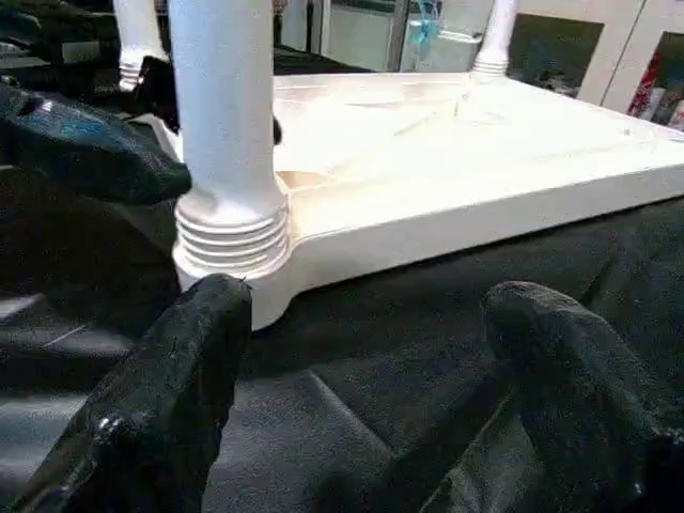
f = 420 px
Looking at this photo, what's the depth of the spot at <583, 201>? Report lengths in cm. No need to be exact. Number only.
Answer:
32
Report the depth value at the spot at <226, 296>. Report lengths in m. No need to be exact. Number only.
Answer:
0.08
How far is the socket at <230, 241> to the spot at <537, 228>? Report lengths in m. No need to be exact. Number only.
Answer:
0.23
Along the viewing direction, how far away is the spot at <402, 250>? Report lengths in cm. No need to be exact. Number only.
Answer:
26
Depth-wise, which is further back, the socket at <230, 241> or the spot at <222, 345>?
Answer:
socket at <230, 241>
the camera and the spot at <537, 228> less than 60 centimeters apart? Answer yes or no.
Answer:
yes
